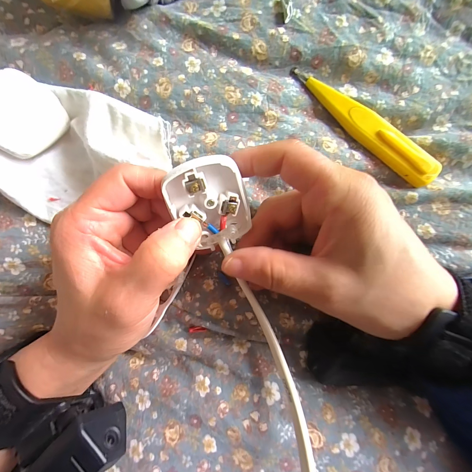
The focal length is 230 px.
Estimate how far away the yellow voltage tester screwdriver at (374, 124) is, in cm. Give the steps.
Opposite edges: (293, 68), (433, 180)
True size parallel to the image plane ≈ 12.6 cm
Size in pixels = √((433 − 293)² + (180 − 68)²) = 179 px
Depth = focal length × true size ÷ size in pixels = 230 × 12.6 ÷ 179 = 16.2 cm
